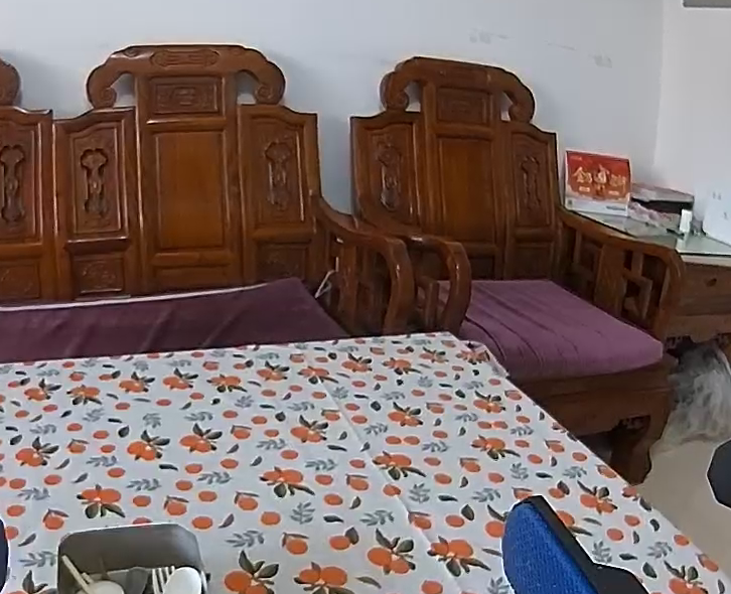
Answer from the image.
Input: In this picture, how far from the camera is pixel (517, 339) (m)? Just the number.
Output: 1.36
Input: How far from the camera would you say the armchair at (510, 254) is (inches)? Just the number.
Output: 75
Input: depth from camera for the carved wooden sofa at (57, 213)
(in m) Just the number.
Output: 1.43
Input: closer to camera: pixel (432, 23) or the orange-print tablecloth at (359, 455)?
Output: orange-print tablecloth at (359, 455)
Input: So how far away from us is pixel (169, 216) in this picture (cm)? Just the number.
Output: 154
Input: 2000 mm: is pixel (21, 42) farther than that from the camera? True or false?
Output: False.
